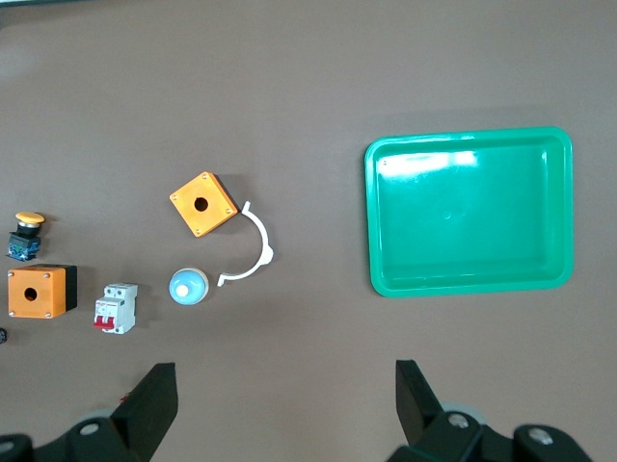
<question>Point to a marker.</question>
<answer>This image doesn't seem to have a marker in it.</answer>
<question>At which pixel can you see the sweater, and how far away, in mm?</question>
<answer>I can't spot any sweater.</answer>
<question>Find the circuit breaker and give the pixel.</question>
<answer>116,309</answer>
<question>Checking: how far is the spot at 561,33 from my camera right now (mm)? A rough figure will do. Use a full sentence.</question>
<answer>In camera coordinates, the spot at 561,33 has a depth of 603 millimeters.</answer>
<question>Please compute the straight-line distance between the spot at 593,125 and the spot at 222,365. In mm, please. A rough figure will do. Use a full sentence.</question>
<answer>A string stretched from the spot at 593,125 to the spot at 222,365 would measure 753 millimeters.</answer>
